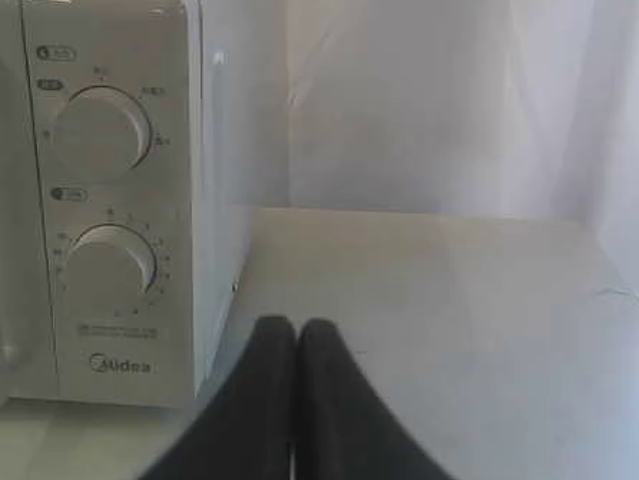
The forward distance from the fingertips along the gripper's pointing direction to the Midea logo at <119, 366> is 187 millimeters.
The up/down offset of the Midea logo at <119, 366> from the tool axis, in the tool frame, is 129 millimeters down.
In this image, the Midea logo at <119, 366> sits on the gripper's left.
